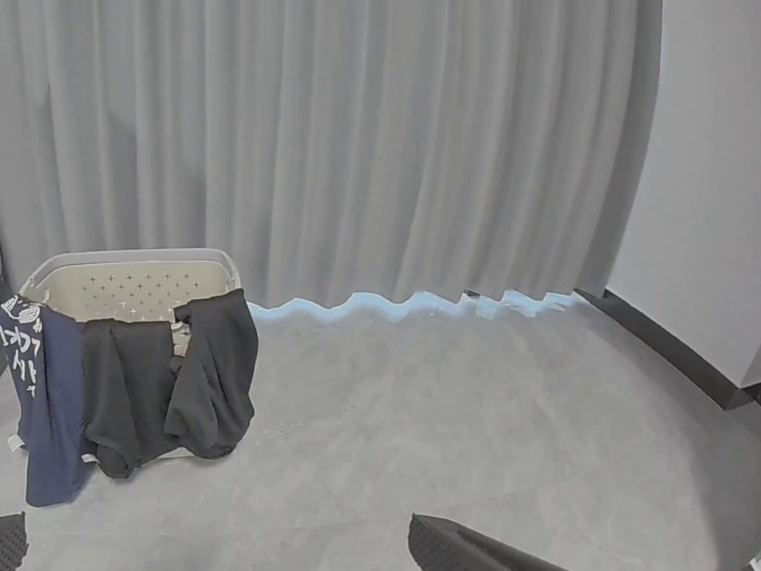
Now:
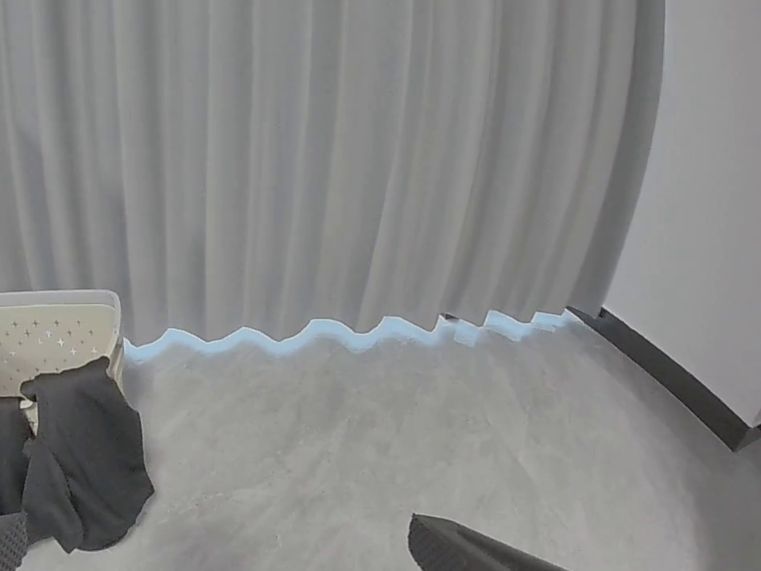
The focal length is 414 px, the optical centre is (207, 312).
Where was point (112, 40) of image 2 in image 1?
[201, 45]
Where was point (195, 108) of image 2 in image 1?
[267, 106]
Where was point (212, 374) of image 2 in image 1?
[275, 336]
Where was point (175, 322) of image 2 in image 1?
hidden
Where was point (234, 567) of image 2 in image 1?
[321, 477]
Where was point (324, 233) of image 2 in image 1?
[369, 215]
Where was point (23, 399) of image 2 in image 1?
[173, 322]
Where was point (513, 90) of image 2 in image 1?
[527, 97]
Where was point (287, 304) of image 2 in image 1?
[337, 277]
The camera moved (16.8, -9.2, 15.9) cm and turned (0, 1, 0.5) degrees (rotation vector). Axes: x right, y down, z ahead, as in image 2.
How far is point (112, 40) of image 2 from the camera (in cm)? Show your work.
Same point in image 1: (201, 45)
Lens distortion: too large to triangulate
Depth by eye ≈ 78.6 cm
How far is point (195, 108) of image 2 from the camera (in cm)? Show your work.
Same point in image 1: (267, 106)
Lens distortion: too large to triangulate
Depth by eye ≈ 89.6 cm
